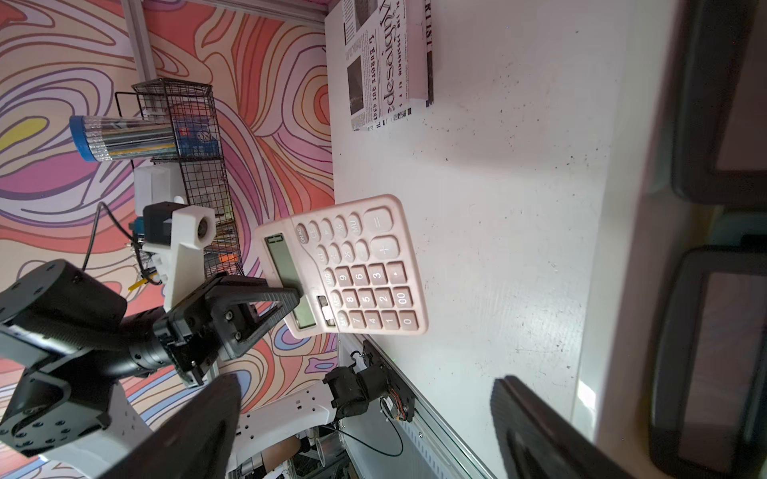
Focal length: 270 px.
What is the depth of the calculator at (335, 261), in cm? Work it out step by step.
Real size ≈ 12.3 cm
Edges: (324, 208), (351, 332)
Size in pixels = √((351 - 324)² + (332 - 208)²) = 127 px
Distance from the camera = focal length × real size / size in pixels = 270 × 12.3 / 127 = 26.1 cm
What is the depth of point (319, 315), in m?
0.286
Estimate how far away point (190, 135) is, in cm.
48.9
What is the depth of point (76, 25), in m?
0.482
